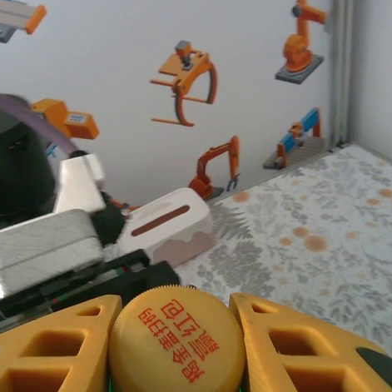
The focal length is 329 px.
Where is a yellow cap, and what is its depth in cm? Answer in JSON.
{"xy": [177, 340], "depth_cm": 7.1}
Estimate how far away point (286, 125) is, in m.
0.840
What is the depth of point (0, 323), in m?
0.156
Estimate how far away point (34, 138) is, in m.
0.189
